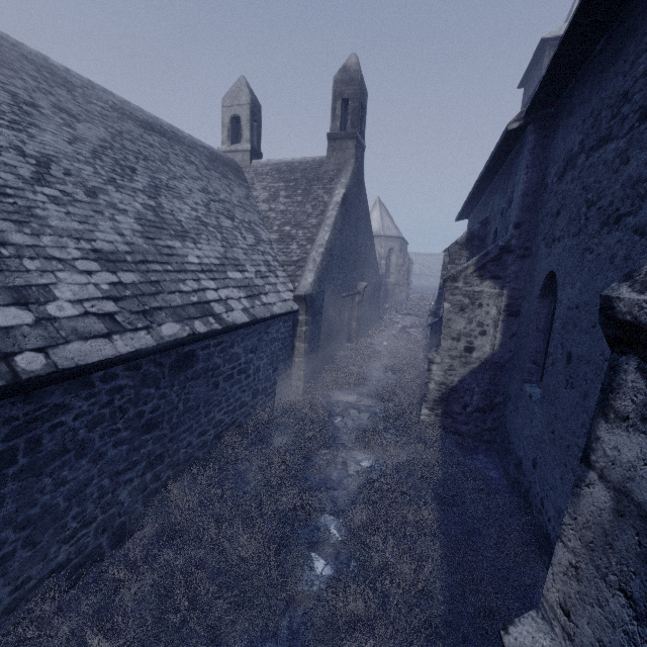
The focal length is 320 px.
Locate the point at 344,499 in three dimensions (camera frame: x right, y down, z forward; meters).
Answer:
(0.37, 3.13, 5.74)

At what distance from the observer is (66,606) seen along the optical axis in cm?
358

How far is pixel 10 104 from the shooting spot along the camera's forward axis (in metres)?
6.07

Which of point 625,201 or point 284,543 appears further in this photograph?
point 284,543

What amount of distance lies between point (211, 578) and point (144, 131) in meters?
11.8

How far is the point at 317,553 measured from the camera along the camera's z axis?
4.62 meters

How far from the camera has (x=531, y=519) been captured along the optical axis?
5.02 m

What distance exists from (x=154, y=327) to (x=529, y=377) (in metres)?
6.64

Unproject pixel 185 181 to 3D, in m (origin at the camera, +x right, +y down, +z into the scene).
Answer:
(-4.09, -4.21, 9.59)

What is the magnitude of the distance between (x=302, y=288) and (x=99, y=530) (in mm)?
6998

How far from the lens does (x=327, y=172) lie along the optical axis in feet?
46.7

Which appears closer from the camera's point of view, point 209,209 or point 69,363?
point 69,363

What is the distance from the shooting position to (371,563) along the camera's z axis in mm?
4246

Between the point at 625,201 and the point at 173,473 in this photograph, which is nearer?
the point at 625,201

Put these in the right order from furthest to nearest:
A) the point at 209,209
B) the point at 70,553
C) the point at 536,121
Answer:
the point at 209,209 > the point at 536,121 > the point at 70,553

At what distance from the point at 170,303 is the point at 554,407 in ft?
20.2

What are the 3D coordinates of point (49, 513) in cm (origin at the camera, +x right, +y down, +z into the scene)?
(-311, 215, 367)

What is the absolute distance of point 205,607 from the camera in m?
3.63

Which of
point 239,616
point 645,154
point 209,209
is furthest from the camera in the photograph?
point 209,209

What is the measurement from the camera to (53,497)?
145 inches

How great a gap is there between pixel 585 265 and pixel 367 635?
4991mm

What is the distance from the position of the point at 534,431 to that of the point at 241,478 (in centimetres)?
520

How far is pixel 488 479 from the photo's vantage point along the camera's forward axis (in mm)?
6020
